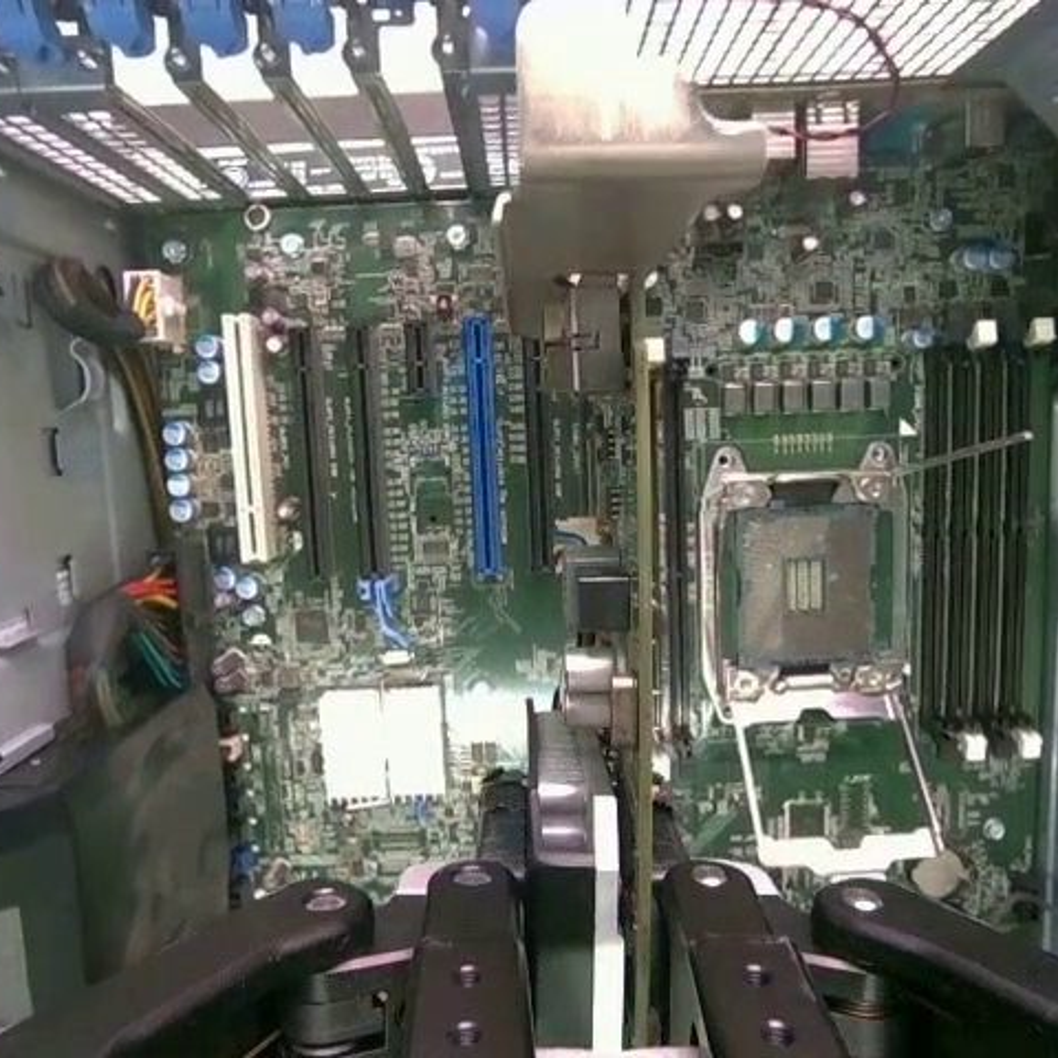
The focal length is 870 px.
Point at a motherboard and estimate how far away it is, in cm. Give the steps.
Position in the image: (386, 483)
Opposite edges: (174, 497), (1044, 515)
Apparent size = √((1044 − 174)² + (515 − 497)²) = 870 px
Actual size ≈ 31.8 cm
Distance from the camera = focal length × actual size ÷ apparent size = 870 × 31.8 ÷ 870 = 31.8 cm
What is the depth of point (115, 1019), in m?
0.076
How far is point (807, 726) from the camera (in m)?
0.326
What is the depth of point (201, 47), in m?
0.193
